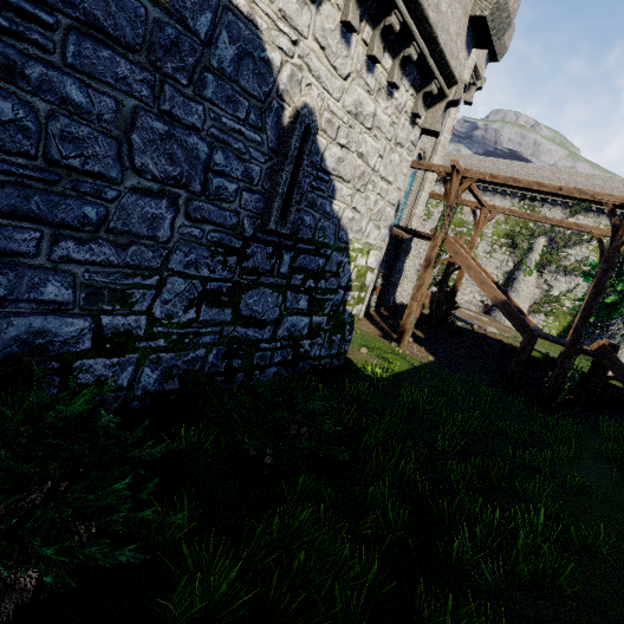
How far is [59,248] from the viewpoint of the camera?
470 cm

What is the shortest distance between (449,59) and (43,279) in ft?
31.9

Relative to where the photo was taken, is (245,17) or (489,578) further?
(245,17)

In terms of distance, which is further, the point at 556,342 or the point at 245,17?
the point at 556,342

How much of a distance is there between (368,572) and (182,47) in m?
6.81

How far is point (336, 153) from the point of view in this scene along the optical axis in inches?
311

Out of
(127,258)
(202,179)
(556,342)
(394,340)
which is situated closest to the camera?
(127,258)

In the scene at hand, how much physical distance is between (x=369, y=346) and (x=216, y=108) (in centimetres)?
1015

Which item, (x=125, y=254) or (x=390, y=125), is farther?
(x=390, y=125)

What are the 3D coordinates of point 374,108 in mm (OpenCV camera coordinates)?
(1399, -4516, 8352)

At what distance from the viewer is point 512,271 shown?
38.6 metres

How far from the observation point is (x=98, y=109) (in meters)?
4.50

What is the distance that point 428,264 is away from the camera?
52.3ft

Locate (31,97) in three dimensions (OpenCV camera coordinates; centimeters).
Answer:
(-280, -215, 403)

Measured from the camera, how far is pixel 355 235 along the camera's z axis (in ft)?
31.6

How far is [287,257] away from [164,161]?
315 centimetres

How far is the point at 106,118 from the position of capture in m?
4.59

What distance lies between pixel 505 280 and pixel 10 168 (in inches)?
1669

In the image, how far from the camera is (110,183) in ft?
16.0

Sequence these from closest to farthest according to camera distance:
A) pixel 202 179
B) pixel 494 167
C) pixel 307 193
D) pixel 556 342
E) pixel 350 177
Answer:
1. pixel 202 179
2. pixel 307 193
3. pixel 350 177
4. pixel 556 342
5. pixel 494 167

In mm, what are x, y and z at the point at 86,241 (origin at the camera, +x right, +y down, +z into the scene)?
(-2761, -869, 4898)

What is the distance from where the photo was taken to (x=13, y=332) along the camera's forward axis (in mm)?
4655

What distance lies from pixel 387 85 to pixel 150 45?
5543mm
